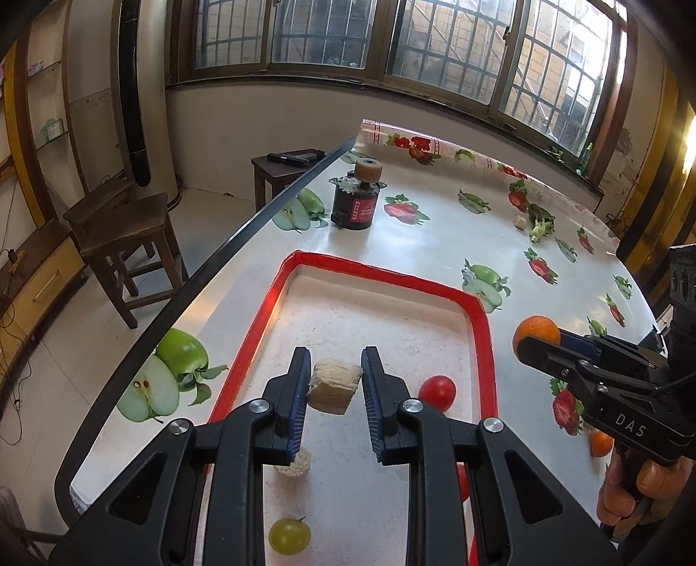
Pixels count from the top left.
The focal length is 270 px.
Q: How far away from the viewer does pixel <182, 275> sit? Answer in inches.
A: 41.8 in
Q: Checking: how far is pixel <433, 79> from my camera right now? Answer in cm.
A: 105.6 cm
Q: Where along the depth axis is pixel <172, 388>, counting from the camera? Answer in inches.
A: 6.8 in
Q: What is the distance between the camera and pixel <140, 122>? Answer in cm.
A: 105.2 cm
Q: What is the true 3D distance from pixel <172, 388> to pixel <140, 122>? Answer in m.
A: 1.706 m
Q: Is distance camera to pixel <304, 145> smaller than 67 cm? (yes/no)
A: no
